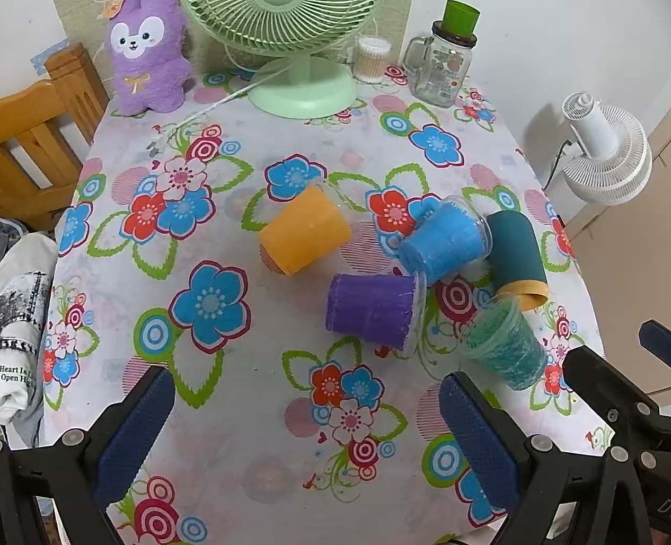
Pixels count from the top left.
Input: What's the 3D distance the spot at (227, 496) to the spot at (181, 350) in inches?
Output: approx. 5.9 in
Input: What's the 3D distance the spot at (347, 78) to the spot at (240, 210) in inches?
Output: approx. 11.8 in
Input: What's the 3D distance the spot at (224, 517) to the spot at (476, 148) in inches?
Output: approx. 22.9 in
